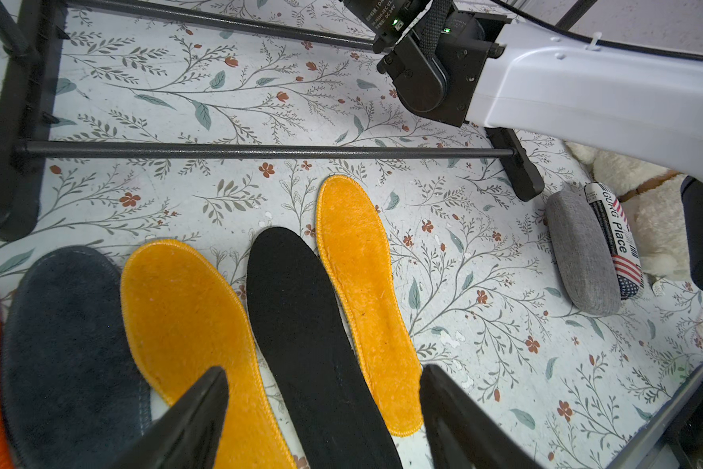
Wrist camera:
(1) How far should I advance the hand so its fingertips are level with the grey felt roll at (583, 256)? Use cm.
Solution: roughly 21.3 cm
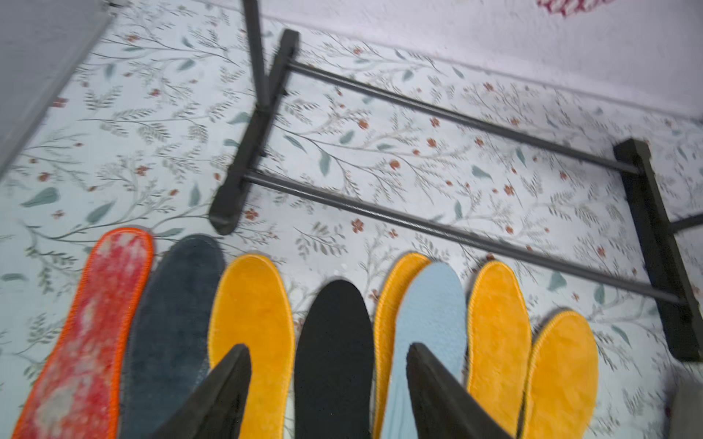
(2) How far should I advance the hand so its fingertips are level with the mustard-yellow insole at (250, 319)? Use cm.
Solution: roughly 11.0 cm
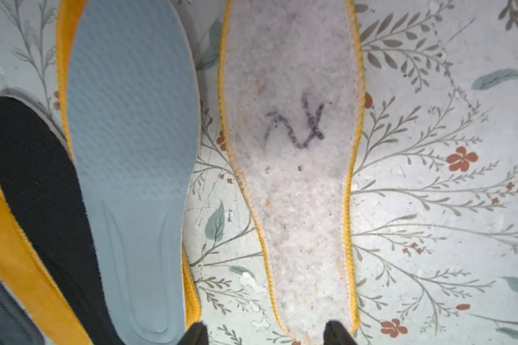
(3) How far should I advance the hand so its fingertips are level with the light blue-grey insole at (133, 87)? Use cm.
Solution: roughly 9.0 cm
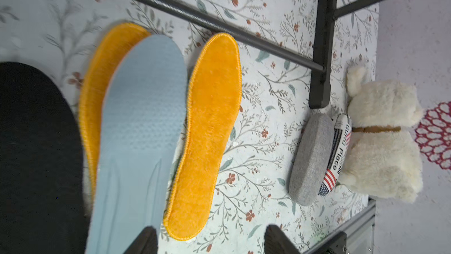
(4) How far should I advance the hand so its fingertips are level with the light blue-grey insole at (144, 99)? Use cm.
Solution: roughly 12.1 cm
